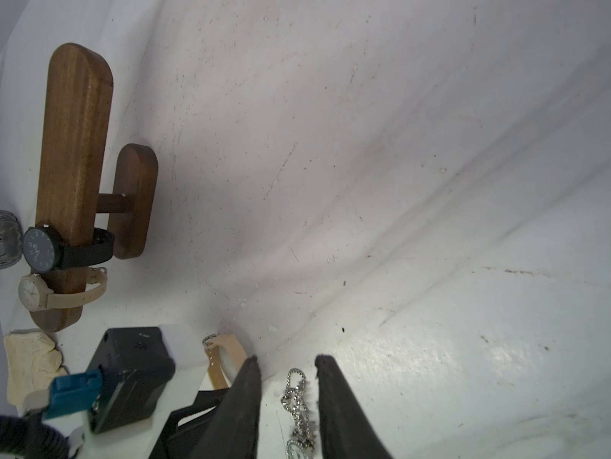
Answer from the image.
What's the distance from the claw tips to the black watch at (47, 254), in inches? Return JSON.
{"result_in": 10.3}
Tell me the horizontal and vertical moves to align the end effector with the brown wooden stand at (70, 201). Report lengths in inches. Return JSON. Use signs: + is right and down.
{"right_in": -7.7, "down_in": -0.1}
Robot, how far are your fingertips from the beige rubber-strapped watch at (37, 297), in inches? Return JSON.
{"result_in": 10.9}
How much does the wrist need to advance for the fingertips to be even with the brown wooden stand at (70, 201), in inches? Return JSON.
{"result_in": 5.9}
